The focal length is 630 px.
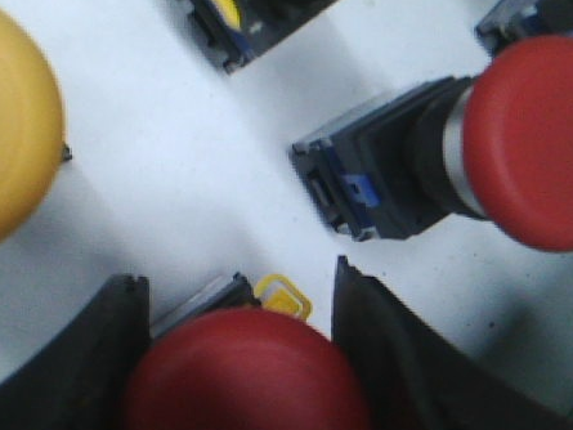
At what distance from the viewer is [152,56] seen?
0.527ft

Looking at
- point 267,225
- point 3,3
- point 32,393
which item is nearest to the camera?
point 32,393

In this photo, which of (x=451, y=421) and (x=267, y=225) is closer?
(x=451, y=421)

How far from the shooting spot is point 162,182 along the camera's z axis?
0.532 ft

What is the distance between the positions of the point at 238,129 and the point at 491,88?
0.077 m

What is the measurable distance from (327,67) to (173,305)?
79 millimetres

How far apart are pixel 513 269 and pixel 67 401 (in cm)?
15.9

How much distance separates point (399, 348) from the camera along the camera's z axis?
9.5 centimetres

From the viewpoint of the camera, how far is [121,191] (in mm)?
158

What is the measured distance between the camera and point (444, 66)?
7.63 inches

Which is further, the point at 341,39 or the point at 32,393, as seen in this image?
the point at 341,39

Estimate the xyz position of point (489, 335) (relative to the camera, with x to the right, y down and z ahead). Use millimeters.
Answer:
(61, 36, 200)

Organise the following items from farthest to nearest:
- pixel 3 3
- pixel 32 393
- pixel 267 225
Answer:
pixel 267 225, pixel 3 3, pixel 32 393

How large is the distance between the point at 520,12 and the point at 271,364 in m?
0.134

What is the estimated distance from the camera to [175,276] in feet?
0.538

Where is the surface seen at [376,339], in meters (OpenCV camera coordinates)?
(0.014, 0.020, 0.105)

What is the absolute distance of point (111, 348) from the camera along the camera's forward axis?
97 millimetres

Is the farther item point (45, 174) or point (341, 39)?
point (341, 39)

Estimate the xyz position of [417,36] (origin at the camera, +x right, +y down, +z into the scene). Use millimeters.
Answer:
(39, -53, 190)

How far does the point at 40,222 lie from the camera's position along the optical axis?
0.496ft

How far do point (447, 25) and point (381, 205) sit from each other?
7.7 cm

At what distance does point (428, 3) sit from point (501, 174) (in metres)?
0.101

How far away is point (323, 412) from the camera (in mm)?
95
